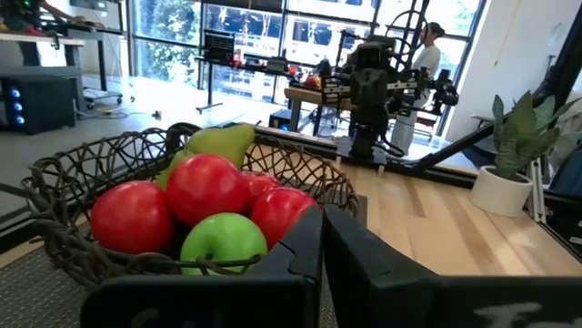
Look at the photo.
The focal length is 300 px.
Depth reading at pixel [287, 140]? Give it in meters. It's 0.75 metres away.
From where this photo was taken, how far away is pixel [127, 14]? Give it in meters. Close to 4.20 metres.
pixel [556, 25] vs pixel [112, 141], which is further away The more distant is pixel [556, 25].
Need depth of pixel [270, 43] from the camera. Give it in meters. Around 4.02 metres.
